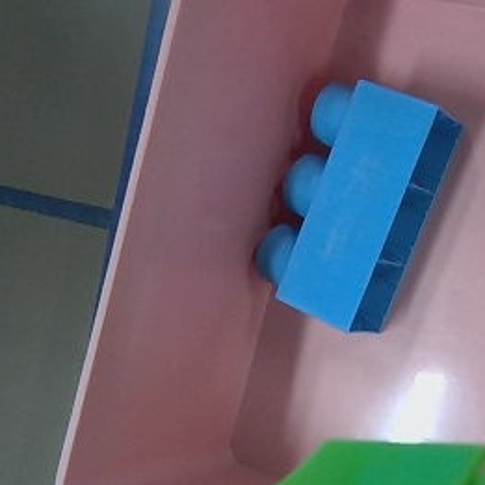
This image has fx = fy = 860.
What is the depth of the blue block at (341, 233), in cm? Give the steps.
Real span ≈ 9.4 cm
Edge pixels: (310, 312), (398, 93)
Span in the image = √((398 − 310)² + (312 − 93)²) = 236 px
Depth = focal length × real span ÷ span in the image = 860 × 9.4 ÷ 236 = 34.3 cm
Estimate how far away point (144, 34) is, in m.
0.437
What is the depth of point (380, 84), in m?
0.375
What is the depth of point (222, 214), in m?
0.348
